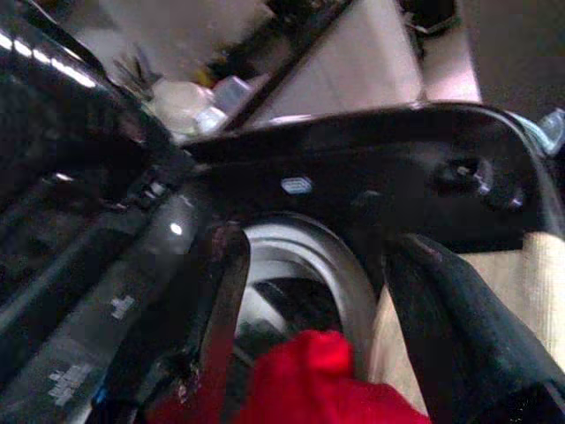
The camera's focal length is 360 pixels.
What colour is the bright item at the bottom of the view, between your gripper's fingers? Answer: It is red.
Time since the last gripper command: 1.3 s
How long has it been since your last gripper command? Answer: It has been 1.3 seconds since my last gripper command.
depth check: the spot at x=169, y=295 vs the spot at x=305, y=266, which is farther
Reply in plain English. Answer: The spot at x=305, y=266 is the farther one.
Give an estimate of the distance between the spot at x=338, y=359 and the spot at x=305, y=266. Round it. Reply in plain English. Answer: Estimated: 27cm.
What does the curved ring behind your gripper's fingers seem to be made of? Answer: Shiny, silvery metal
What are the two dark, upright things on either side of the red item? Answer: They look like the fingers of your gripper.
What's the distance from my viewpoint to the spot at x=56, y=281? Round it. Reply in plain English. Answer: About 38cm.
